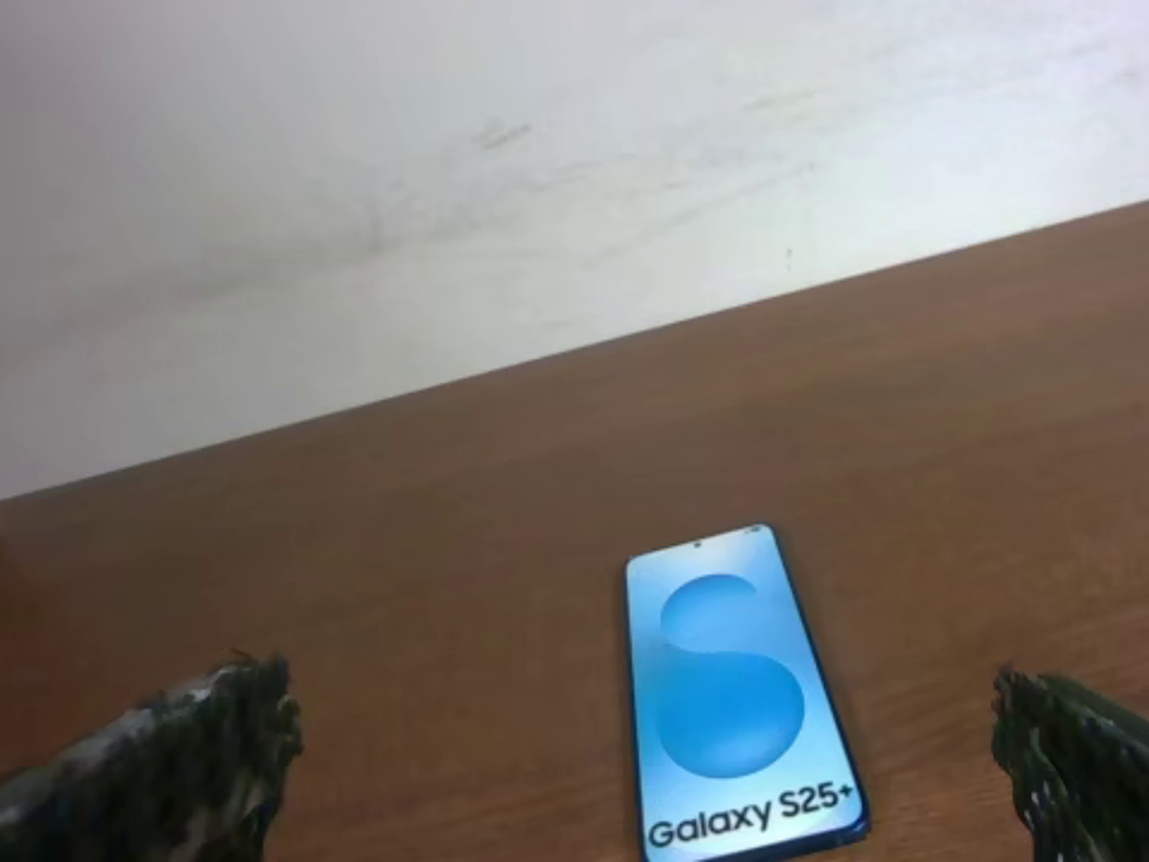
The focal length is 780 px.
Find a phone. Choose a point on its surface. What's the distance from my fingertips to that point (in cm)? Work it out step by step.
Where the fingertips would meet: at (654, 707), depth ≈ 9.5 cm
Phone: at (748, 769), depth ≈ 26.8 cm
Forward = object depth - fingertip depth = 26.8 - 9.5 = 17.3 cm
Right of the fingertips ≈ 3.1 cm
Down from the fingertips ≈ 8.3 cm
Straight-line distance = sqrt(forward^2 + right^2 + down^2) = sqrt(17.3^2 + 3.1^2 + 8.3^2) = 19.4 cm
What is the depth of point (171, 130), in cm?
53.8
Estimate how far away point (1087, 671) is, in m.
0.277
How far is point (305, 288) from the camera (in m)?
0.597
